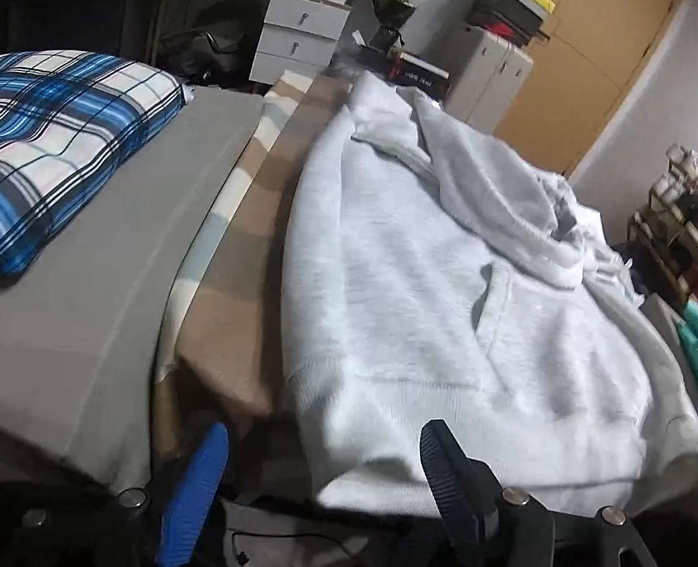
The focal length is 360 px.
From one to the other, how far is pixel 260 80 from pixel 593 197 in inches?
76.54

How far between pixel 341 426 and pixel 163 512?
69 mm

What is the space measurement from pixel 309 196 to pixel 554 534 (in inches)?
7.96

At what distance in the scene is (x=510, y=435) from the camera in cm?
15.3

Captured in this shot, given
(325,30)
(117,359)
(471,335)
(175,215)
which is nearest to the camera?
(117,359)

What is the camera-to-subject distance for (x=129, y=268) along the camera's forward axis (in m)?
0.115

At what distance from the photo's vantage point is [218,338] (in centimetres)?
15.1

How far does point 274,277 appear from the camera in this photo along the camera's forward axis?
0.610 ft

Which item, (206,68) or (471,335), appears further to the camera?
(206,68)

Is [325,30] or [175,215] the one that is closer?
[175,215]

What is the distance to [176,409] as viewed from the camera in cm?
15.1

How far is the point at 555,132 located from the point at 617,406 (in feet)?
7.315

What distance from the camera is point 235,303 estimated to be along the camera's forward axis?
166mm

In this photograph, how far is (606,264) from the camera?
1.295 feet

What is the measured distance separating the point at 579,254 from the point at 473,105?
1.304 metres

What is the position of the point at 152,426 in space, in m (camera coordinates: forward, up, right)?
(0.152, -0.070, -0.099)

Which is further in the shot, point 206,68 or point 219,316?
point 206,68

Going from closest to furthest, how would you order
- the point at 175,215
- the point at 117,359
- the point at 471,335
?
1. the point at 117,359
2. the point at 175,215
3. the point at 471,335

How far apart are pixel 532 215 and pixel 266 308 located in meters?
0.270

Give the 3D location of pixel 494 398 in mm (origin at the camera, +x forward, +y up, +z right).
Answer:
(168, -57, 76)

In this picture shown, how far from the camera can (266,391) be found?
0.474ft

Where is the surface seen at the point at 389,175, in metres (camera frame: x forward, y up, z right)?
(0.304, 0.095, 0.036)

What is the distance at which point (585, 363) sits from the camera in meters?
0.222
